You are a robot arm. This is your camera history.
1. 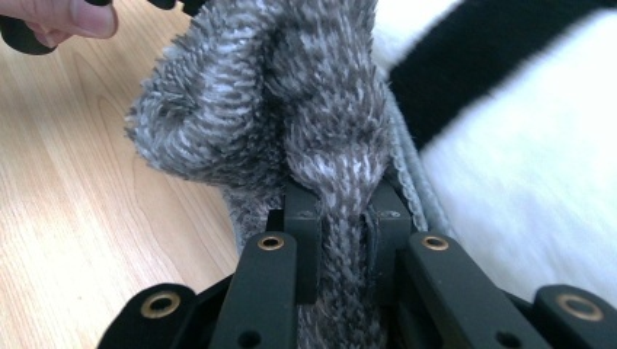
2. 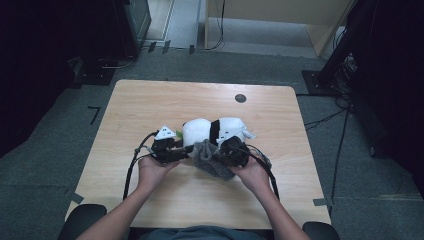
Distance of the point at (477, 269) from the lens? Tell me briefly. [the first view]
Maybe 6.4 cm.
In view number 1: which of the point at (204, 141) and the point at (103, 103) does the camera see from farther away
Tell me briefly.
The point at (103, 103) is the farther one.
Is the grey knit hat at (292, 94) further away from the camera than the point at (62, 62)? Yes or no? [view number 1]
No.
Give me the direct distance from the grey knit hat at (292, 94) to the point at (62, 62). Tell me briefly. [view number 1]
Estimated: 24.1 cm.
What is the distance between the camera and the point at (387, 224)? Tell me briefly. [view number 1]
7.7 cm, roughly.
